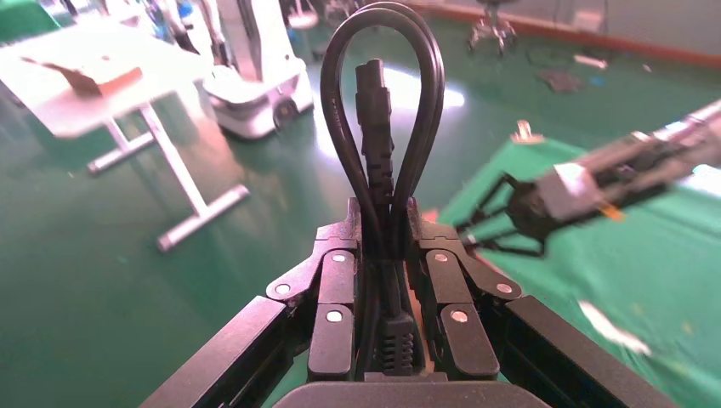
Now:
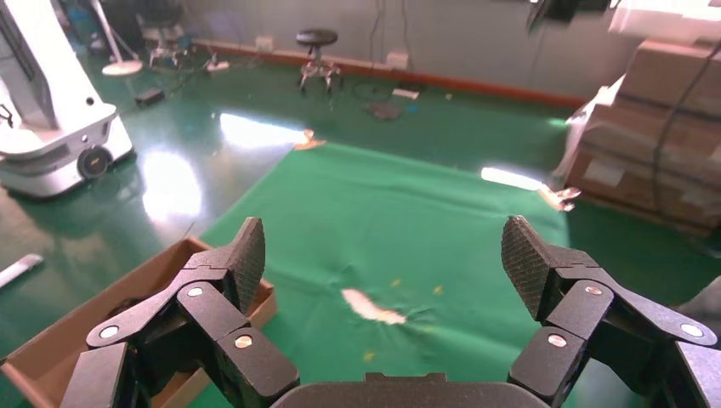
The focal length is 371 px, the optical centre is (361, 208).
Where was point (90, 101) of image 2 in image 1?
[287, 57]
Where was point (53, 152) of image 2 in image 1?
[259, 102]
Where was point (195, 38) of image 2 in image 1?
out of view
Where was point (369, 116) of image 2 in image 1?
[543, 86]
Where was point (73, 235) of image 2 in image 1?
[267, 174]
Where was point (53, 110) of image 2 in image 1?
[261, 66]
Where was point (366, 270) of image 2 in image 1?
[602, 287]
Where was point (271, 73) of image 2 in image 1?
[438, 30]
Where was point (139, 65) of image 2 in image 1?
[314, 16]
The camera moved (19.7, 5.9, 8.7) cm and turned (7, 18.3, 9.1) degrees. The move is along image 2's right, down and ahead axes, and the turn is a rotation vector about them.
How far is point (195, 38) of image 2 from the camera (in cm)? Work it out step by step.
Same point in image 1: out of view, so can't triangulate
Depth ≈ 395.5 cm
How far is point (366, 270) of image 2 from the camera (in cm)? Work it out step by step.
Same point in image 1: (602, 287)
Lens distortion: small
With the camera's turn undone = (602, 287) rotated by (-7, -18.3, -9.1) degrees = (474, 295)
Parallax in x = 474 - 366 = 108 px
Pixels from centre = 474 - 361 = 113 px
Depth = (focal length · move right - pixels from centre · move ahead) / parallax = (371 · 19.7 - 113 · 8.7) / 108 = (7308.7 - 983.1) / 108 = 6325.6 / 108 = 58.6 cm
